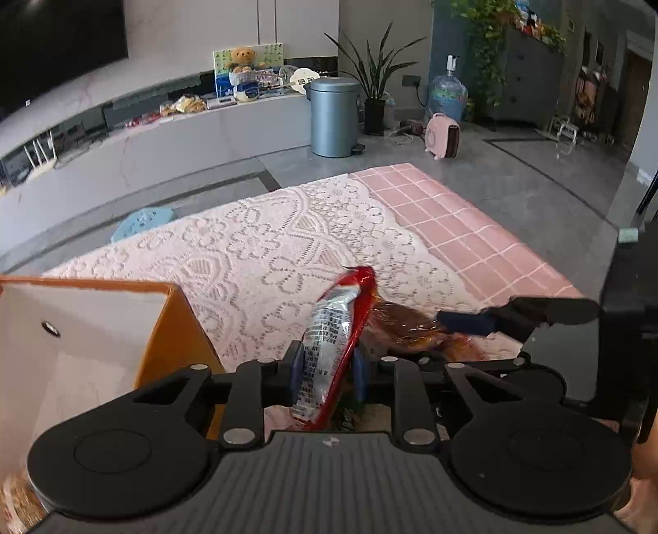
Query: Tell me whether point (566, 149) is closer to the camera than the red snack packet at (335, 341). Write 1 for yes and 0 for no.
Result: 0
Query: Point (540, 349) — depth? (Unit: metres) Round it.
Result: 0.14 m
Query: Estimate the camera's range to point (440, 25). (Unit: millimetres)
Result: 1548 mm
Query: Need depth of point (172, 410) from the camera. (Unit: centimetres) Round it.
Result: 6 cm
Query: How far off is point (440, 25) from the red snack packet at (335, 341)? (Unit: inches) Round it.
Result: 96 in
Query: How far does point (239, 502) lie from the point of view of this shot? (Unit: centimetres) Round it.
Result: 4 cm
